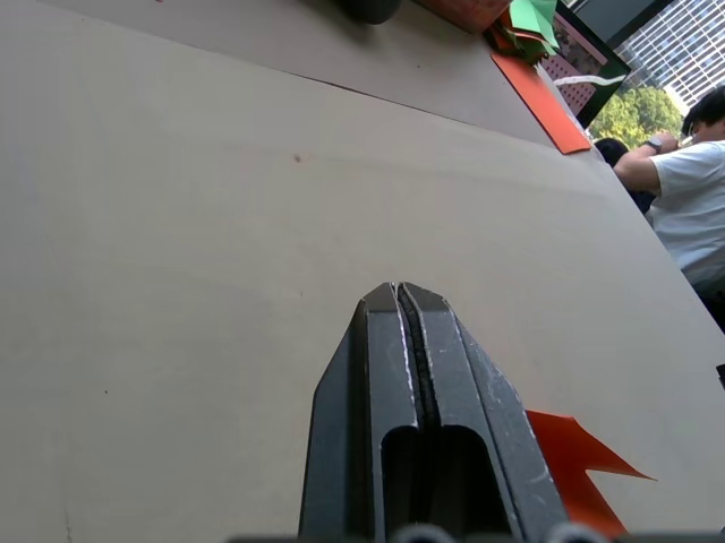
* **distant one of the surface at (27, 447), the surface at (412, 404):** The surface at (27, 447)
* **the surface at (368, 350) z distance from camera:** 7.0 centimeters
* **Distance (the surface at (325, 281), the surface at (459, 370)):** 12.1 centimeters
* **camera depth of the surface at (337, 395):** 6.7 centimeters
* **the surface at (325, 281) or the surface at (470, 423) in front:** The surface at (470, 423)
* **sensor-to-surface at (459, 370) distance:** 6.8 centimeters
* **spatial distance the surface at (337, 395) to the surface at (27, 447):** 9.2 centimeters
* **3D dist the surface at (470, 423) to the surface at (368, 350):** 1.9 centimeters
